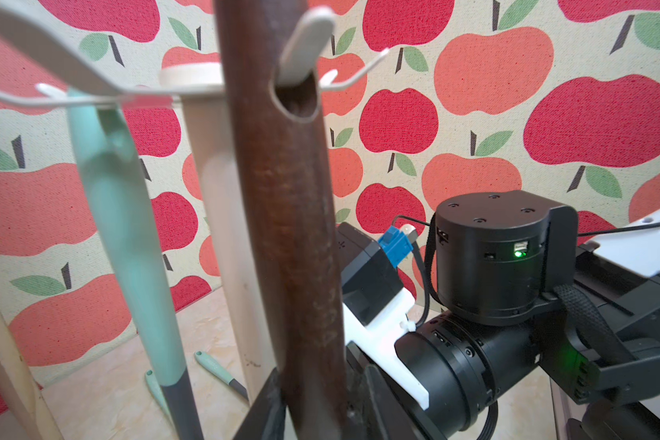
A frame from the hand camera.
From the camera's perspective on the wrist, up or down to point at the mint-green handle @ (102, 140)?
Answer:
Up.
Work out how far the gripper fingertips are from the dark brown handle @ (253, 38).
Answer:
3.8 inches.
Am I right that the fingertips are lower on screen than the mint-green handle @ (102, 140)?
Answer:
Yes.
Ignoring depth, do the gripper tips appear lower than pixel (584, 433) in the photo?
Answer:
No.
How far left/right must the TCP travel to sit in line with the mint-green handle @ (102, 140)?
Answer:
2.5 inches left.
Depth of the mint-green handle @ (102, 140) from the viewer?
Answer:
3.0 inches.
